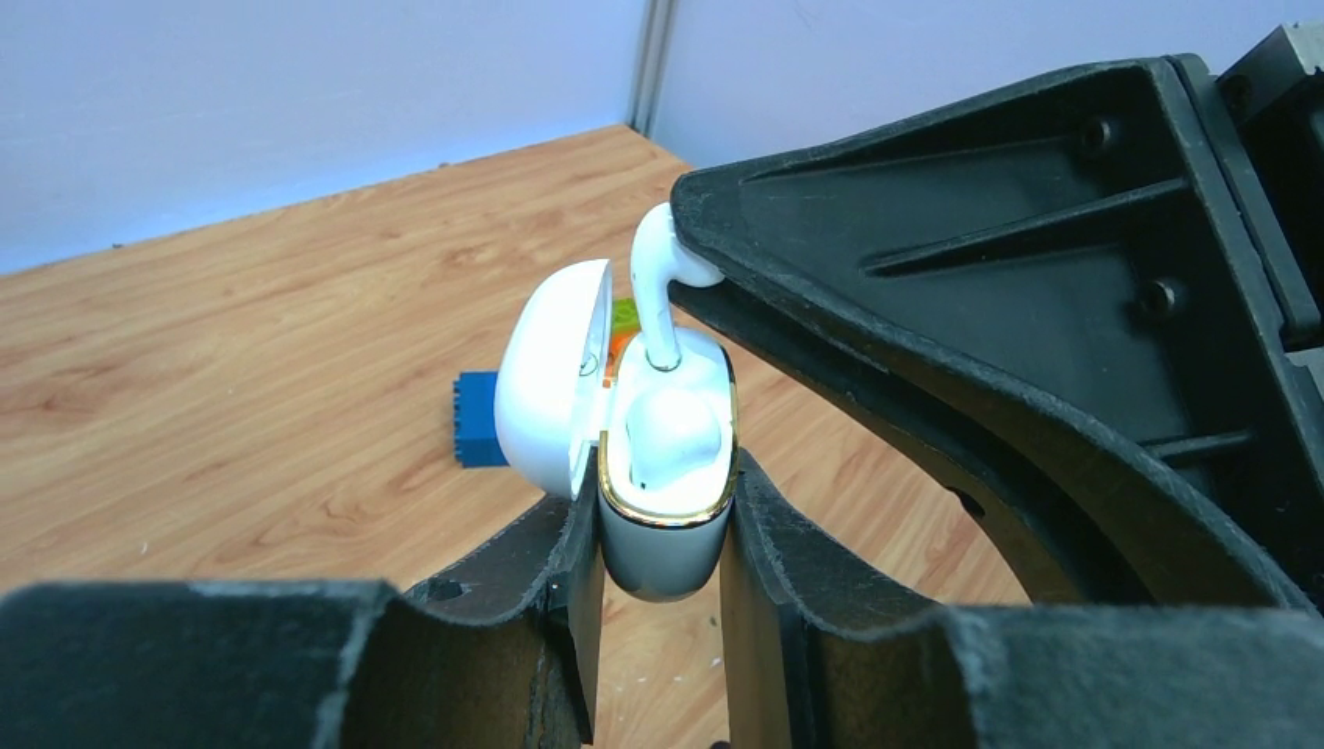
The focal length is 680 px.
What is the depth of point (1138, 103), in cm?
10.5
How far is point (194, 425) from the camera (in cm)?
44.4
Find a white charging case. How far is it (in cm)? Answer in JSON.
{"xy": [562, 414], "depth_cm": 9.8}
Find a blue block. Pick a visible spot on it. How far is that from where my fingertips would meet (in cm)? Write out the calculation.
Where the fingertips would meet: at (667, 460), depth ≈ 14.9 cm
Blue block: at (480, 453), depth ≈ 45.8 cm
Ahead = object depth − fingertip depth = 45.8 − 14.9 = 30.9 cm
Right of the fingertips ≈ -13.0 cm
Down from the fingertips ≈ 3.2 cm
Distance = √(ahead² + right² + down²) = √(30.9² + (-13.0)² + 3.2²) = 33.7 cm
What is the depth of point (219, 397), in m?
0.465
